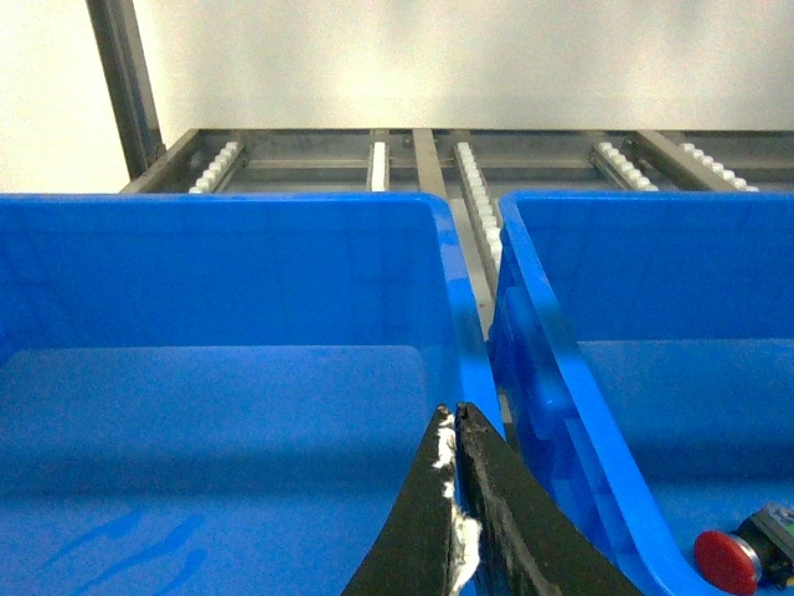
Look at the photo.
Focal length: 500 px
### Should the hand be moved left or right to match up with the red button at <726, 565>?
right

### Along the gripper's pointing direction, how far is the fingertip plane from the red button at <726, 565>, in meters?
0.109 meters

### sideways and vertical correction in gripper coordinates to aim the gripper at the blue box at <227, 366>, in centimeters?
17.3 centimeters left and 20.6 centimeters down

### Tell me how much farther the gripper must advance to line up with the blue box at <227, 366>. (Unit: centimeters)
29.6 centimeters

